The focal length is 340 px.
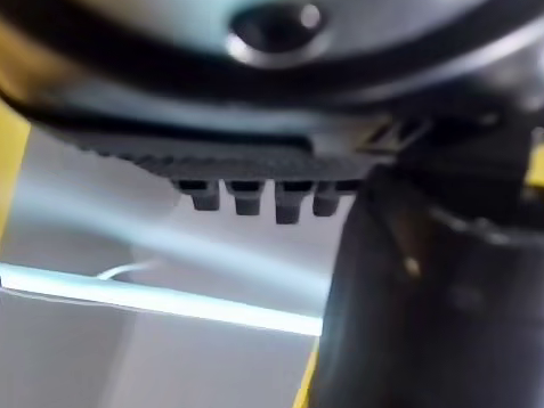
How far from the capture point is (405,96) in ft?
0.16

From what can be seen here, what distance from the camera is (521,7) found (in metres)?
0.04

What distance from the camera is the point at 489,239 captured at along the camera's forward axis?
39mm

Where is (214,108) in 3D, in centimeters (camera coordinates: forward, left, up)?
(5.7, 0.9, 1.5)

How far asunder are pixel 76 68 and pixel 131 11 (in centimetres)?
1.1

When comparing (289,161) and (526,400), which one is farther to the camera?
(289,161)

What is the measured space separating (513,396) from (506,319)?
10 mm

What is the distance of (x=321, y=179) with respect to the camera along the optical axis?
0.08 m

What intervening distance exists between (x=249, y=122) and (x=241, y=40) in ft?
0.04

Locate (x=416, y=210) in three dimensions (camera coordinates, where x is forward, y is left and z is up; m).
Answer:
(0.045, -0.019, -0.001)

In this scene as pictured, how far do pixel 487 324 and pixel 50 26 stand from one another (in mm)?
66

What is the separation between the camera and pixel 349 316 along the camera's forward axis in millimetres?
52

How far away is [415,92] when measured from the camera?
48mm

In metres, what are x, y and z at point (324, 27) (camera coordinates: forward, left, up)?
(0.051, -0.007, 0.025)

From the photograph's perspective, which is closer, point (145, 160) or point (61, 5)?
point (61, 5)

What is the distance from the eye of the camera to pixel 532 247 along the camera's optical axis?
3.8cm

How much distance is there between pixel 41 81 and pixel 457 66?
0.05 m

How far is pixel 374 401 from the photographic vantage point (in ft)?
0.16

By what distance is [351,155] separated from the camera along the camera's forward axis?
0.06 m

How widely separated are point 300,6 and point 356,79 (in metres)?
0.01
